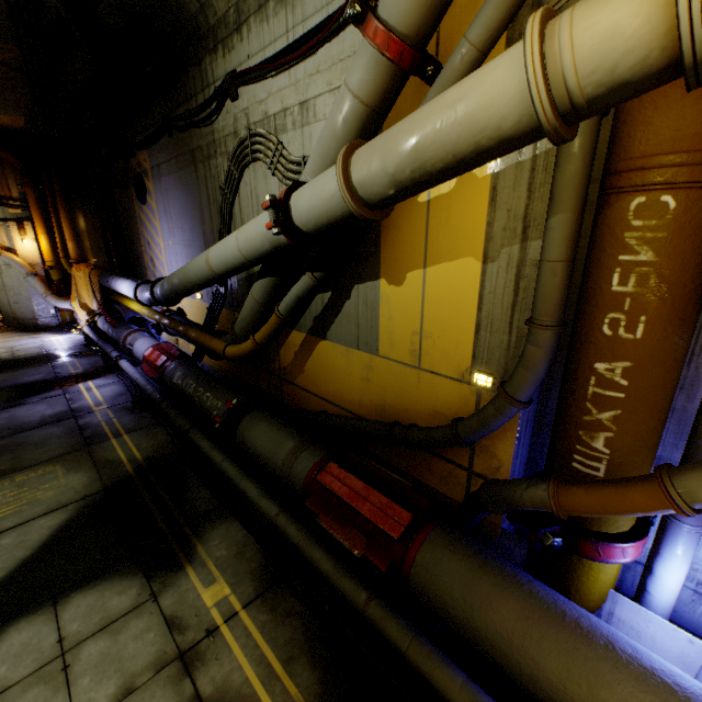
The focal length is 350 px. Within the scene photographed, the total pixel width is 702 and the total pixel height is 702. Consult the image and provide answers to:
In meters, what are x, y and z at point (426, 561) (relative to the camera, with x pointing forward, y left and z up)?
(3.21, -0.69, -1.92)

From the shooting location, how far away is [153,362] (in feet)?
27.4

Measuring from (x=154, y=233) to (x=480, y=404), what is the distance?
33.7ft

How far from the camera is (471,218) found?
3381 mm

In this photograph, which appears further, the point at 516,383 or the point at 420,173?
the point at 516,383

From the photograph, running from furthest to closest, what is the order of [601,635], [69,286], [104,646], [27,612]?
[69,286], [27,612], [104,646], [601,635]

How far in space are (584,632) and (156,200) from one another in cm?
1144

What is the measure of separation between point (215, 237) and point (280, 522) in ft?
19.1

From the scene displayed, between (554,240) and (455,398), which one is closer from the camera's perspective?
(554,240)

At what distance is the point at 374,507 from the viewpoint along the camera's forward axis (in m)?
3.69

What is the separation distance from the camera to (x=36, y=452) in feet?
19.8

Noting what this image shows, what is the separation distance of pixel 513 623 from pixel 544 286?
262 cm

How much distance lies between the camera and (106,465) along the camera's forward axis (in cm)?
568

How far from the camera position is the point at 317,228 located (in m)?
3.35

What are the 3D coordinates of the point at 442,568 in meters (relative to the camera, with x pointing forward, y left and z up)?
(3.12, -0.81, -1.93)

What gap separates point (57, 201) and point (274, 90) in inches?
529

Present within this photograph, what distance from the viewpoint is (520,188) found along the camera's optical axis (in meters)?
3.01

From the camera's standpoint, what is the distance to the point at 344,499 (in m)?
3.87

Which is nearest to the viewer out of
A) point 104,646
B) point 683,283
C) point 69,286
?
point 683,283

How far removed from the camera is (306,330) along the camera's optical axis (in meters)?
5.77

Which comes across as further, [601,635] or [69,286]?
[69,286]

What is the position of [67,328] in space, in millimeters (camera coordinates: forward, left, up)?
(14062, 11360, 901)

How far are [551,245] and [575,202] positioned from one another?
0.32 m
